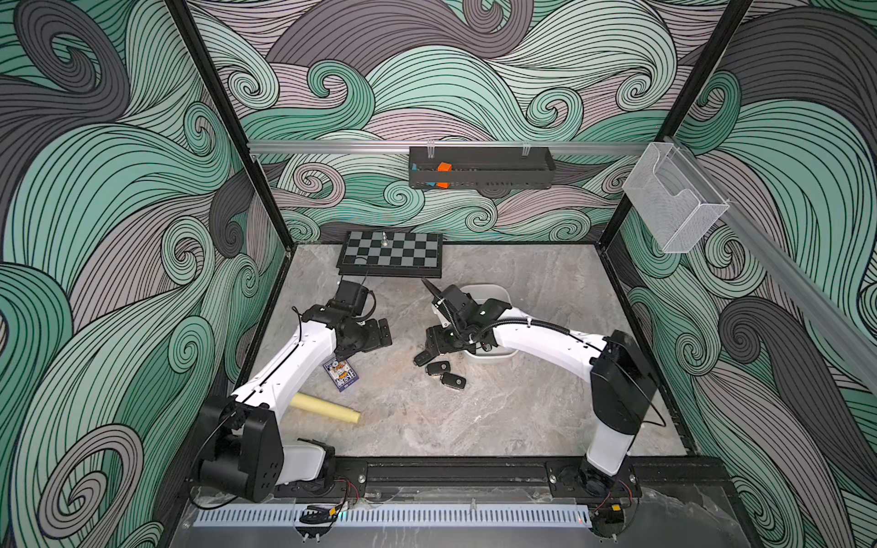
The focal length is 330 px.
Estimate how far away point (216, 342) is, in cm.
86.8
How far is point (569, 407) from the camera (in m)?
0.86
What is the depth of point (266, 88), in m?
0.86
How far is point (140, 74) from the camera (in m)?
0.64
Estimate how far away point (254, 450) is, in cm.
40.6
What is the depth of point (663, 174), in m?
0.95
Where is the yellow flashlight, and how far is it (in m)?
(309, 404), 0.841 m
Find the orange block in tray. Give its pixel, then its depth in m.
(442, 166), 0.889 m
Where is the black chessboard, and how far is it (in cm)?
(410, 254), 115.3 cm
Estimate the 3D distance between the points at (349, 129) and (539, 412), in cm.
92.9
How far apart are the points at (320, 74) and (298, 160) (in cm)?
27.4
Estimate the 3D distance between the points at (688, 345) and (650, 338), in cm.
14.5
